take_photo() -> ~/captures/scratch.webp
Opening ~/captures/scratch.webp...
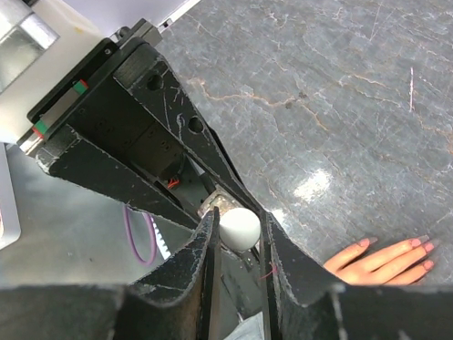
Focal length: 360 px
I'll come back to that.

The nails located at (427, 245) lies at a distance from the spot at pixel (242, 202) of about 13 inches.
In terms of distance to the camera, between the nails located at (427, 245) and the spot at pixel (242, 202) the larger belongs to the nails located at (427, 245).
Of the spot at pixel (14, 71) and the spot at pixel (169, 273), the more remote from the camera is the spot at pixel (14, 71).
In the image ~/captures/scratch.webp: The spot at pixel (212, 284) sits 3 inches from the camera.
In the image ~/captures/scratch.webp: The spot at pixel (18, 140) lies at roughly 6 inches from the camera.
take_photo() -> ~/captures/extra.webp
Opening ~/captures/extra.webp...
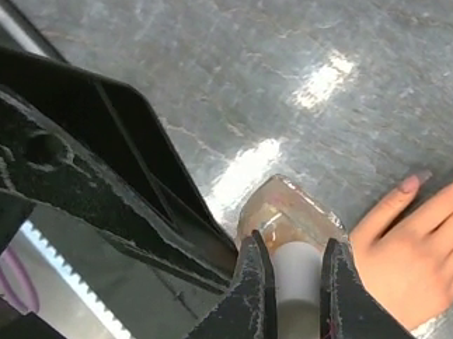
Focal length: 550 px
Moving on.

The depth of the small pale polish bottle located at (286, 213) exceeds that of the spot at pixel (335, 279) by 2 inches.
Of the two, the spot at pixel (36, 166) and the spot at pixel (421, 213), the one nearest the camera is the spot at pixel (36, 166).
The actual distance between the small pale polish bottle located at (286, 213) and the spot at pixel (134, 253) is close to 2 inches.
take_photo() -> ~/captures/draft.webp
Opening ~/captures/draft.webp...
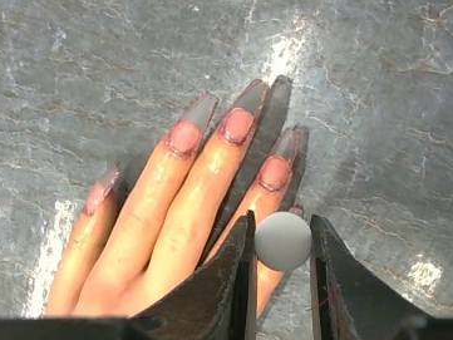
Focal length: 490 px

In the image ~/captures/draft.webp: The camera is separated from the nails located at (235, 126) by 7 inches.
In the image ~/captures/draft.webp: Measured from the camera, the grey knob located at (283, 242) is 5 inches away.
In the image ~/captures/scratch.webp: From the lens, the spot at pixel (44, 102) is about 6 inches away.
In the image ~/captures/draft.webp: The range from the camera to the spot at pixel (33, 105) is 9 inches.
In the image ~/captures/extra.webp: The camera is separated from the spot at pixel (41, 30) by 20 inches.
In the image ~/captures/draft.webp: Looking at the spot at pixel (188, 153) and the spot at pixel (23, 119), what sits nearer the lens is the spot at pixel (188, 153).
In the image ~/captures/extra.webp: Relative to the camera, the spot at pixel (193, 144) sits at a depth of 18 inches.
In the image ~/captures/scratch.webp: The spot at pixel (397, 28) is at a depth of 20 inches.
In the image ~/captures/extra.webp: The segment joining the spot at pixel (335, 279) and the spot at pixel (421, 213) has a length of 11 inches.
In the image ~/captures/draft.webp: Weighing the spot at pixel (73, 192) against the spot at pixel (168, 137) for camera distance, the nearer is the spot at pixel (168, 137).
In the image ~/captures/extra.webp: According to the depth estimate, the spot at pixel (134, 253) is 6 inches from the camera.
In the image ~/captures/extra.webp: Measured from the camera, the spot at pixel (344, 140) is 16 inches away.
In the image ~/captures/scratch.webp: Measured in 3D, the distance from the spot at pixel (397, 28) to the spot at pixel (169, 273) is 22 inches.
